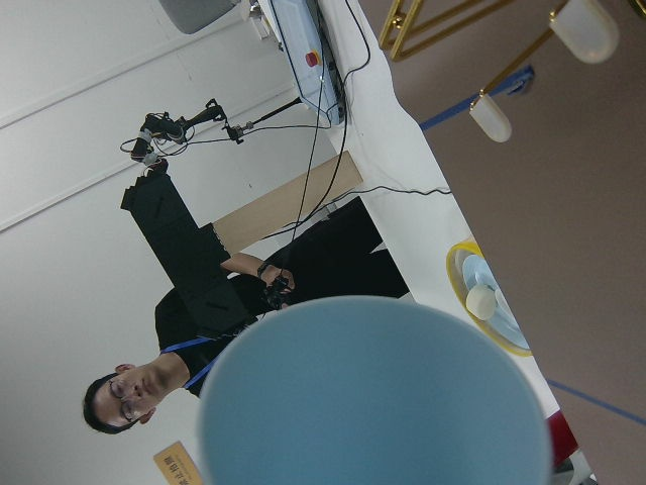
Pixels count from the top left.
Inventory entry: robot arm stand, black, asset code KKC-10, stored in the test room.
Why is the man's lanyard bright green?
The lanyard isn't green; it is blue.

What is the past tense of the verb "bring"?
Brought

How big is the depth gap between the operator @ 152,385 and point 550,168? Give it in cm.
108.6

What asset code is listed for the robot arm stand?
The asset code listed is KKC-10.

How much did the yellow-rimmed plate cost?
Can't tell from the photo

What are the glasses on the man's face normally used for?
Helping someone see clearly

